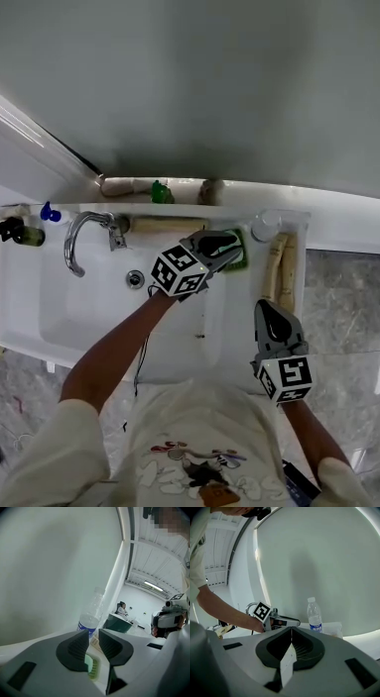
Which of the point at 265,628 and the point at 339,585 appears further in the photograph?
the point at 339,585

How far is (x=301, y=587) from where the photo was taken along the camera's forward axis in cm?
48.4

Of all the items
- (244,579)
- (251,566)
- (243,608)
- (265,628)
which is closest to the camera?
(265,628)

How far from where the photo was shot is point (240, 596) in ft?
3.138

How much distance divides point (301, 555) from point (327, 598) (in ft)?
1.409

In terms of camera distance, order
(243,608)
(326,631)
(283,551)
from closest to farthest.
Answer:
(326,631), (283,551), (243,608)

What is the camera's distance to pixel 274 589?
67.2 cm

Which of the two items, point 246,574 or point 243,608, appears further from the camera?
point 243,608

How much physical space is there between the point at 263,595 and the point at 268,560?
467mm

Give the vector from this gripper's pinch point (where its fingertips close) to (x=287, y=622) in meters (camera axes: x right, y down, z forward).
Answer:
(0.002, 0.031, 0.104)

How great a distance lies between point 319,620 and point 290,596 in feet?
1.325

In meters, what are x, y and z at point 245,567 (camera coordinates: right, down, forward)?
(-0.530, -0.440, 0.607)

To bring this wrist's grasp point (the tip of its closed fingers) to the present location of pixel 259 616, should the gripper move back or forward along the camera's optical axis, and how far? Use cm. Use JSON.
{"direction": "forward", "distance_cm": 8.9}

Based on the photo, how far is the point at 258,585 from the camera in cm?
70.0

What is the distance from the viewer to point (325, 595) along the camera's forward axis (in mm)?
381

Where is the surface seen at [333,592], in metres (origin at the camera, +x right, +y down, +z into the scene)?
(0.372, -0.071, 0.342)

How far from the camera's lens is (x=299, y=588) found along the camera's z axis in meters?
0.496

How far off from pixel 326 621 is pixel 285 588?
1.746ft

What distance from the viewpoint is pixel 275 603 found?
0.727 m

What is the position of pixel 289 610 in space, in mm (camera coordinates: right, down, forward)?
(48, 96, 638)

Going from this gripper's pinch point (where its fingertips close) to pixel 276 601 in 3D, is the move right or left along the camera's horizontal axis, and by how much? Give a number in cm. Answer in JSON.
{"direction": "left", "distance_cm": 11.2}

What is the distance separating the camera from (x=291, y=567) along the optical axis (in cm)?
47.8

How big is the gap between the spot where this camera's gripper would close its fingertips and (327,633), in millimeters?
251

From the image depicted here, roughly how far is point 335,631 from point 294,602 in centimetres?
42.6

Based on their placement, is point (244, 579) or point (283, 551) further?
point (244, 579)

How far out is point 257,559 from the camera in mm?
684

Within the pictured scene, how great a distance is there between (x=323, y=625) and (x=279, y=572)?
0.604 metres
